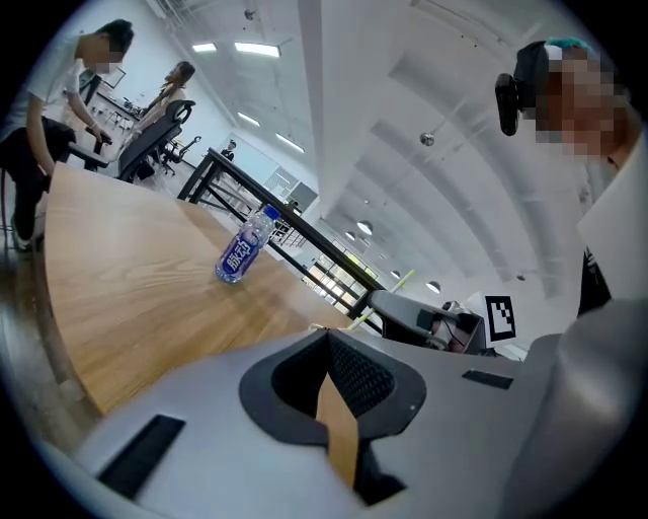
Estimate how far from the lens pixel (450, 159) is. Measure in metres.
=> Approximately 2.09 m.
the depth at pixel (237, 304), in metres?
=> Approximately 0.30 m.
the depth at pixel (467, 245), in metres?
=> Approximately 3.45 m.
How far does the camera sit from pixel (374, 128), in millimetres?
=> Approximately 2634 mm.
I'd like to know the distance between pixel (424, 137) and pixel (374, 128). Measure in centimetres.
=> Approximately 172 cm.
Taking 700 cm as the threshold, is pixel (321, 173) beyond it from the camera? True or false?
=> False.
